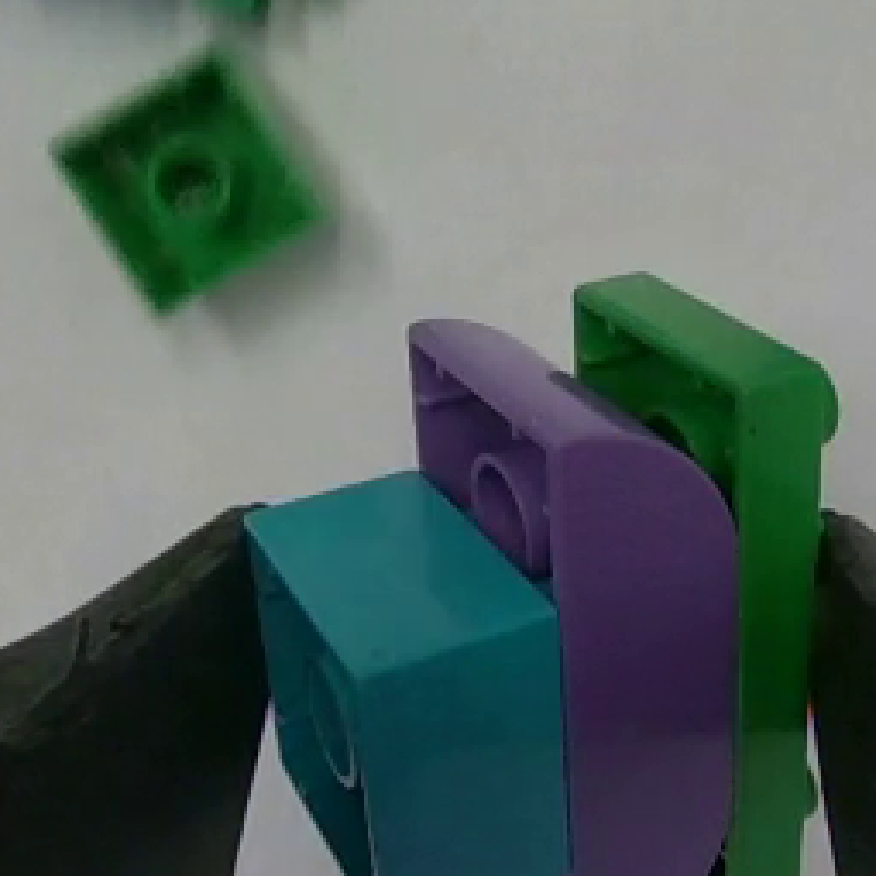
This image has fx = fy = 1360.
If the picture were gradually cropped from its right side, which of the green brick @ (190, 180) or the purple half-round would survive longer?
the green brick
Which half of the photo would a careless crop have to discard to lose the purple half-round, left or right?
right
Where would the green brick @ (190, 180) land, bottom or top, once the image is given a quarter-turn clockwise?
top
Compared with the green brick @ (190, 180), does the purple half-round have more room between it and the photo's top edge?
yes
